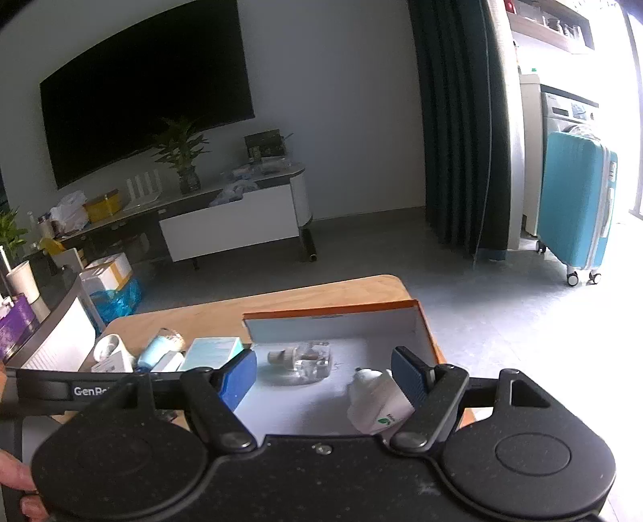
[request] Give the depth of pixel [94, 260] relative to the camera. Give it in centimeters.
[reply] 125.9 centimeters
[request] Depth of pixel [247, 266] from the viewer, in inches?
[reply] 58.0 inches
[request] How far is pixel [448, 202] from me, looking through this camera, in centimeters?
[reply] 125.7 centimeters
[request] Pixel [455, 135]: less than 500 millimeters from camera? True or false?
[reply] false
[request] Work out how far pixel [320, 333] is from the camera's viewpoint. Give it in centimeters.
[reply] 37.6 centimeters
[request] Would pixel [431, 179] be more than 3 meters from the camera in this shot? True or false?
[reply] false
